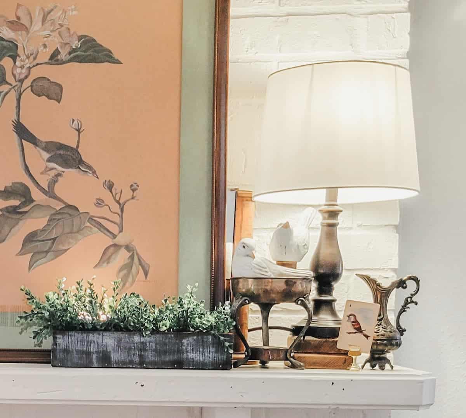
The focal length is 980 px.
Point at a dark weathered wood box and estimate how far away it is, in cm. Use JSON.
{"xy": [139, 350], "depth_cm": 173.8}
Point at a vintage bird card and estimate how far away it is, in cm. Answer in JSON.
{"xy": [358, 326], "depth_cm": 177.0}
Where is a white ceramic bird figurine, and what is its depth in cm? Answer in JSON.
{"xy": [260, 264], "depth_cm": 178.5}
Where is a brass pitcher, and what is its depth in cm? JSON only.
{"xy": [384, 324], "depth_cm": 179.7}
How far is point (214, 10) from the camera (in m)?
1.968
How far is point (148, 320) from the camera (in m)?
1.741
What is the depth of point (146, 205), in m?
1.926
